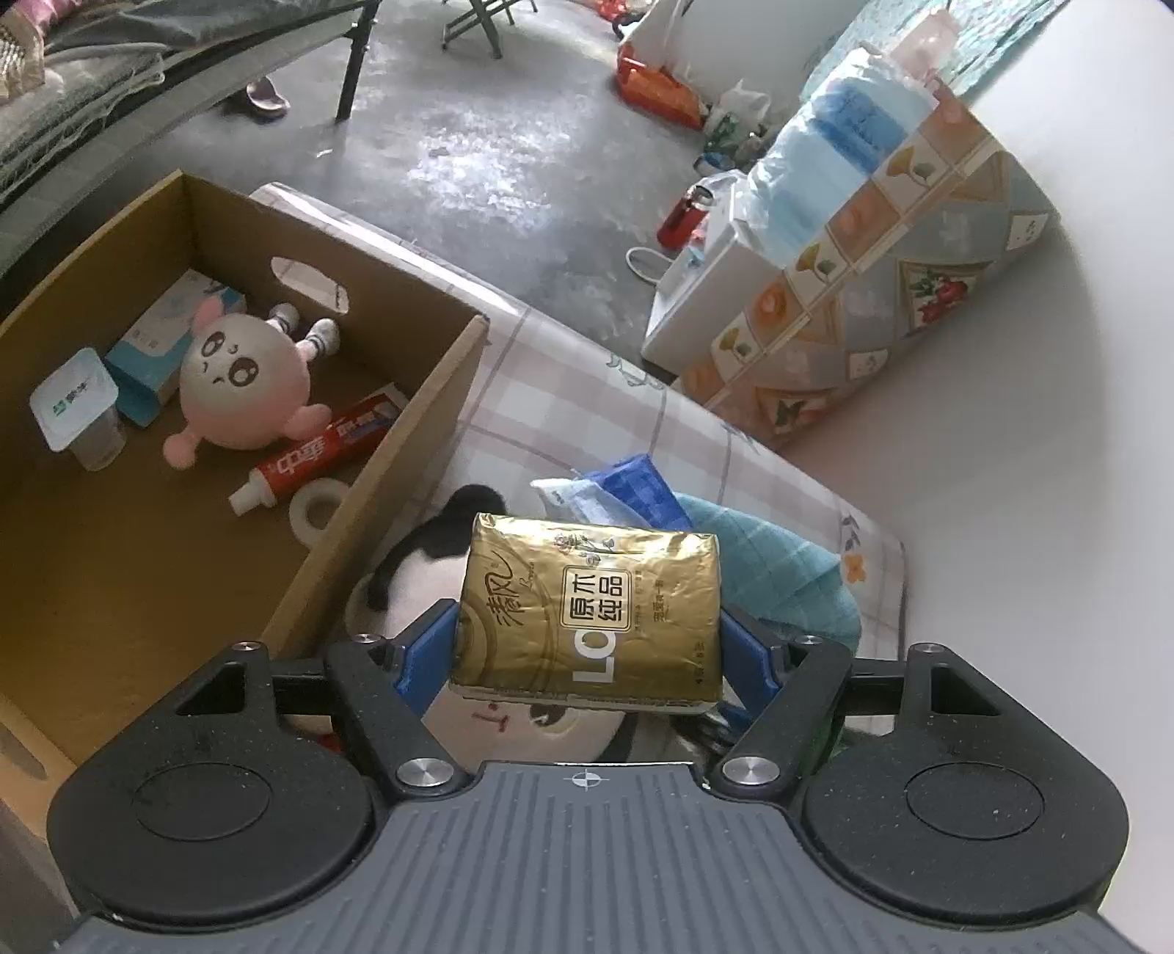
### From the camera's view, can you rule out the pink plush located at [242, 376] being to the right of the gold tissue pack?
yes

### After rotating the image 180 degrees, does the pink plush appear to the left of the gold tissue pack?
no

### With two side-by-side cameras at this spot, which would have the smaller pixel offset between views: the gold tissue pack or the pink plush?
the pink plush

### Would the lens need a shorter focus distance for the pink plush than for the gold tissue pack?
no

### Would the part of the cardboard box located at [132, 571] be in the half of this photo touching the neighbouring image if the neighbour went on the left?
yes

